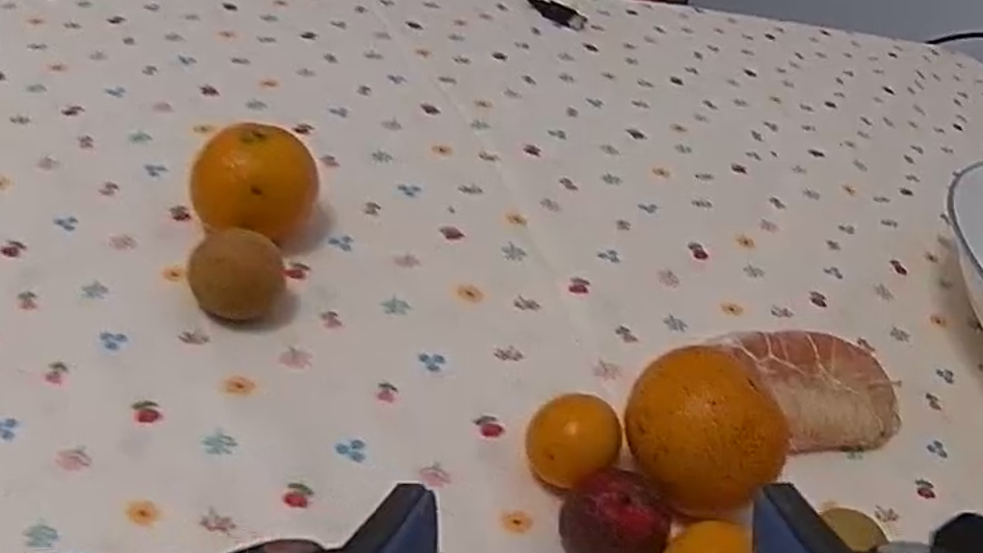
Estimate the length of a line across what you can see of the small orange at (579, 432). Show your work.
True size ≈ 2.3 cm
Endpoints: (529, 461), (615, 413)
Size in pixels = √((615 − 529)² + (461 − 413)²) = 98 px
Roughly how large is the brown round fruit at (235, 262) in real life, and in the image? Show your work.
True size ≈ 2.4 cm
Endpoints: (235, 229), (235, 322)
Size in pixels = 322 − 229 = 93 px
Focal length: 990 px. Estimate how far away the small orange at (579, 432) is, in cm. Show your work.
Depth = focal length × true size ÷ size in pixels = 990 × 2.3 ÷ 98 = 23.2 cm
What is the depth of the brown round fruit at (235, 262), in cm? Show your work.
Depth = focal length × true size ÷ size in pixels = 990 × 2.4 ÷ 93 = 25.5 cm
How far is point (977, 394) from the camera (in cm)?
31.0
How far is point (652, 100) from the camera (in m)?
0.432
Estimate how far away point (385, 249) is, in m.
0.292
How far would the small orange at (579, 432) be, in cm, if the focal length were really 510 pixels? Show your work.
Depth = focal length × true size ÷ size in pixels = 510 × 2.3 ÷ 98 = 12.0 cm
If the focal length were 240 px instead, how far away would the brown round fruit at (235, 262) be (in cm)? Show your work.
Depth = focal length × true size ÷ size in pixels = 240 × 2.4 ÷ 93 = 6.2 cm
